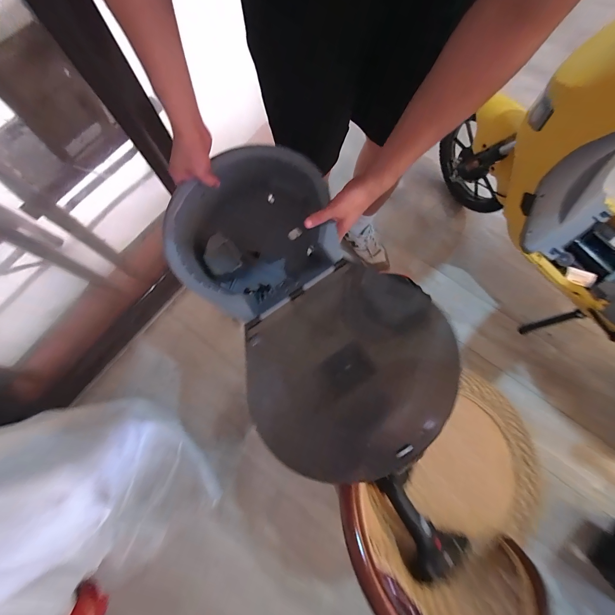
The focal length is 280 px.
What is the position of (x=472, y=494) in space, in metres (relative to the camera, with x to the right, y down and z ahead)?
(0.369, 0.419, 0.634)

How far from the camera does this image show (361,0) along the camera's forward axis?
54.2 cm

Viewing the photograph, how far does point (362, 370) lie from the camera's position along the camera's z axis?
0.449 m

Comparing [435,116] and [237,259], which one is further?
[237,259]

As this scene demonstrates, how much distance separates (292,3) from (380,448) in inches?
30.66

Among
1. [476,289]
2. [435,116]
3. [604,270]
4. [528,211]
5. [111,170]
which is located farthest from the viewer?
[111,170]

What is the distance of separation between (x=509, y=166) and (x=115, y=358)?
1469 mm

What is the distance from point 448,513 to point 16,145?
5.091ft

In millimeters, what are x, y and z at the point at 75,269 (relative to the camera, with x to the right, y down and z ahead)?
(-928, -153, 1130)

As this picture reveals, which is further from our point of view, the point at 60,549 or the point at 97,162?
the point at 97,162

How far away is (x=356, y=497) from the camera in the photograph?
46.7cm

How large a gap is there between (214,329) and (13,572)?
743 mm

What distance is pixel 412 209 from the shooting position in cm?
123.0

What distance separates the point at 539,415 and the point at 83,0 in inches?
62.02

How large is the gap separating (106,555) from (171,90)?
112.5cm

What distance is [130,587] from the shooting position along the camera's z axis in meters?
0.841

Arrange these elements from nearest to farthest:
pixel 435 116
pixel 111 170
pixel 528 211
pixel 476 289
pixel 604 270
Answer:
pixel 435 116 < pixel 528 211 < pixel 604 270 < pixel 476 289 < pixel 111 170

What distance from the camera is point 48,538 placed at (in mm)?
428

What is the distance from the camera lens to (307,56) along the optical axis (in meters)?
0.583

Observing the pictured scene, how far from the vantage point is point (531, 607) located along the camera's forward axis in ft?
1.601

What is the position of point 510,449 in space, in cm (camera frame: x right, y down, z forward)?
(48.8, 34.1, 68.0)

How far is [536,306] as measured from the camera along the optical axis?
1071 mm

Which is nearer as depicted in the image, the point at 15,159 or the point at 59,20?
the point at 59,20
